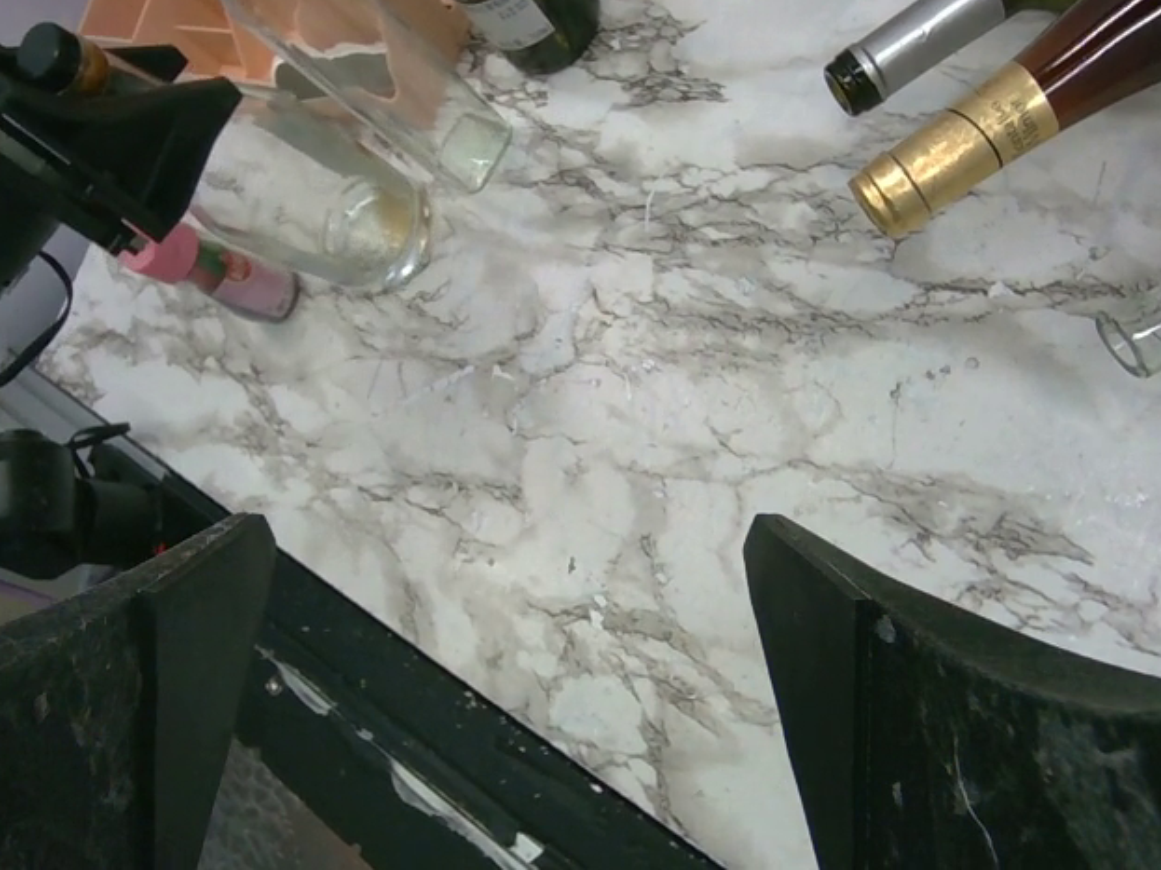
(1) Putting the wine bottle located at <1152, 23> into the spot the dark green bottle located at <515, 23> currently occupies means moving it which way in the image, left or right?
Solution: Left.
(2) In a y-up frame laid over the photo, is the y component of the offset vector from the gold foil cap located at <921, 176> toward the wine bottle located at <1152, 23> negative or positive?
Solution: Positive.
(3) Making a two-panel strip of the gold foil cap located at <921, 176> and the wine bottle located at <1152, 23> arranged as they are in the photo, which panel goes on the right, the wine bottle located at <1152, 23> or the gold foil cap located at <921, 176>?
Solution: The wine bottle.
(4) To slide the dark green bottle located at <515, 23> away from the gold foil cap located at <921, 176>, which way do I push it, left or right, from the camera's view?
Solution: Left.
